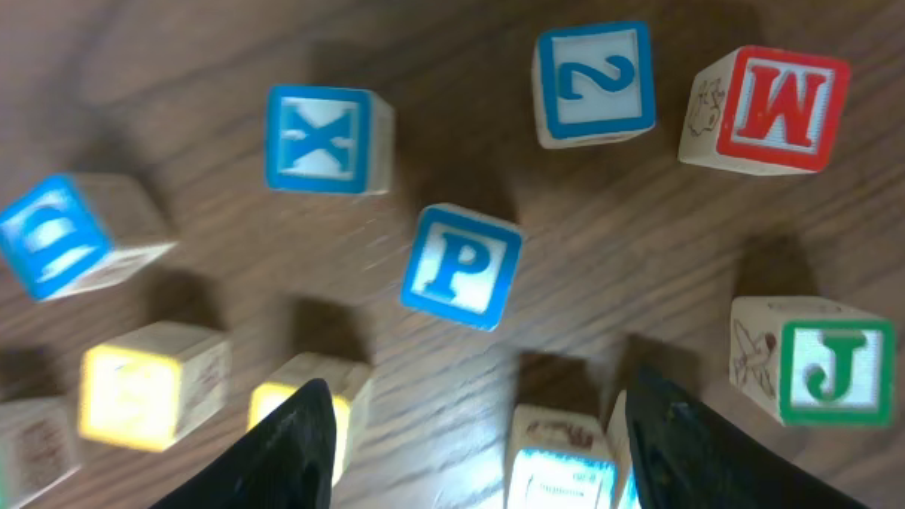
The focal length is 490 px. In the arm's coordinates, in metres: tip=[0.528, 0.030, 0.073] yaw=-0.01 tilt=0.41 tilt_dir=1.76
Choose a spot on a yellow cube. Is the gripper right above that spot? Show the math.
Yellow cube: at (155, 374)
Spot straight below the gripper: (486, 330)
Gap right in the picture ≈ -0.102 m
Gap up in the picture ≈ -0.009 m
Picture right, in the arm's axes = (cos(yaw), sin(yaw)) = (cos(-0.01), sin(-0.01)) = (1.000, -0.010)
Picture up, in the arm's axes = (-sin(yaw), cos(yaw)) = (0.010, 1.000)
Move = gap right × picture right + gap up × picture up = -0.102 × (1.000, -0.010) + (-0.009) × (0.010, 1.000) = (-0.102, -0.008) m
Goal = tip + move = (0.528, 0.030) + (-0.102, -0.008) = (0.426, 0.022) m
Distance to move = √((-0.102)² + (-0.008)²) = 0.102 m
Lined up (within 0.02 m)? 0.102 ≥ 0.02, so no
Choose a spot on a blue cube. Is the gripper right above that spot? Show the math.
Blue cube: at (466, 249)
Spot straight below the gripper: (486, 330)
Gap right in the picture ≈ -0.004 m
Gap up in the picture ≈ 0.031 m
Picture right, in the arm's axes = (cos(yaw), sin(yaw)) = (cos(-0.01), sin(-0.01)) = (1.000, -0.010)
Picture up, in the arm's axes = (-sin(yaw), cos(yaw)) = (0.010, 1.000)
Move = gap right × picture right + gap up × picture up = -0.004 × (1.000, -0.010) + 0.031 × (0.010, 1.000) = (-0.004, 0.031) m
Goal = tip + move = (0.528, 0.030) + (-0.004, 0.031) = (0.524, 0.061) m
Distance to move = √((-0.004)² + 0.031²) = 0.031 m
Lined up (within 0.02 m)? 0.031 ≥ 0.02, so no
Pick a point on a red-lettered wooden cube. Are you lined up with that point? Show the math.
Red-lettered wooden cube: at (767, 94)
Spot straight below the gripper: (486, 330)
Gap right in the picture ≈ 0.077 m
Gap up in the picture ≈ 0.074 m
Picture right, in the arm's axes = (cos(yaw), sin(yaw)) = (cos(-0.01), sin(-0.01)) = (1.000, -0.010)
Picture up, in the arm's axes = (-sin(yaw), cos(yaw)) = (0.010, 1.000)
Move = gap right × picture right + gap up × picture up = 0.077 × (1.000, -0.010) + 0.074 × (0.010, 1.000) = (0.078, 0.073) m
Goal = tip + move = (0.528, 0.030) + (0.078, 0.073) = (0.606, 0.103) m
Distance to move = √(0.078² + 0.073²) = 0.107 m
Lined up (within 0.02 m)? 0.107 ≥ 0.02, so no
